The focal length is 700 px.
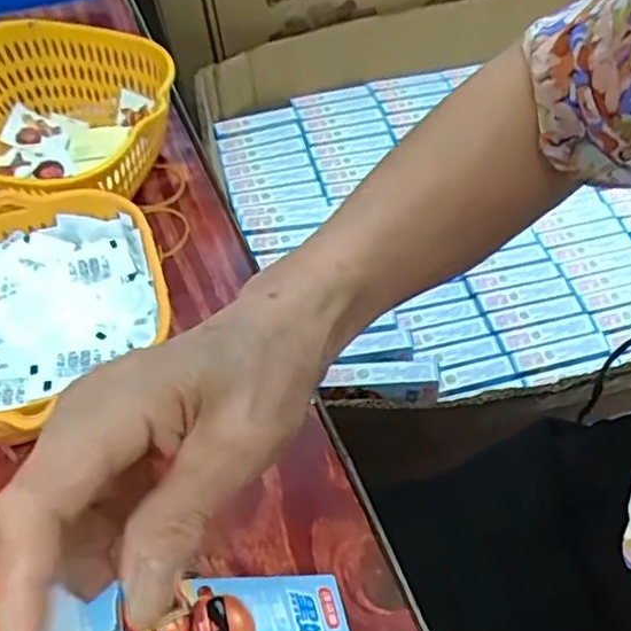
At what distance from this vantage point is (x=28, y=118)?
21.18 inches

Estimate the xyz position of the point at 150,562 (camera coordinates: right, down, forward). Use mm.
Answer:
(-49, 74, 210)

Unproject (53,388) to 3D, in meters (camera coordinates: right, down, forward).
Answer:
(-0.128, 0.038, 0.368)

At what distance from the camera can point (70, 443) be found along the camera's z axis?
0.199 m

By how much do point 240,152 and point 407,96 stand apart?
0.203 m

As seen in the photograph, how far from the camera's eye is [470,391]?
1.912 feet

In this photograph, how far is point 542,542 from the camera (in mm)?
468

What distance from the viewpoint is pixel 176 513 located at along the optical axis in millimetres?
214

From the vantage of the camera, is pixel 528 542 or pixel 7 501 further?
pixel 528 542

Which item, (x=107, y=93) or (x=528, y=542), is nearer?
(x=528, y=542)

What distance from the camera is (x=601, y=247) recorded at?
0.677 meters

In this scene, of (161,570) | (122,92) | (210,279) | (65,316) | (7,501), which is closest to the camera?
(7,501)

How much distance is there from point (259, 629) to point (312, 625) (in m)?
0.023

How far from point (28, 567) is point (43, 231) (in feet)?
0.892

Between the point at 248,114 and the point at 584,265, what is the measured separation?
0.400 m

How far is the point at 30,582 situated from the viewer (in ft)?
0.605

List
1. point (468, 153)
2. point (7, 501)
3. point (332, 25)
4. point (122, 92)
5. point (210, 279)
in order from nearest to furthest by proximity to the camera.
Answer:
point (7, 501), point (468, 153), point (210, 279), point (122, 92), point (332, 25)

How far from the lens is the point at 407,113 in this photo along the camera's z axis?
2.670 feet

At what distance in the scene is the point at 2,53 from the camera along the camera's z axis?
531 mm

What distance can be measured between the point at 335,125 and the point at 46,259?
457 mm

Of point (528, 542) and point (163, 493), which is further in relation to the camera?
point (528, 542)

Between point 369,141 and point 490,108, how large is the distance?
45.4 centimetres

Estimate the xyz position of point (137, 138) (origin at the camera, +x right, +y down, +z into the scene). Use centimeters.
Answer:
(-10.3, -10.2, 45.1)
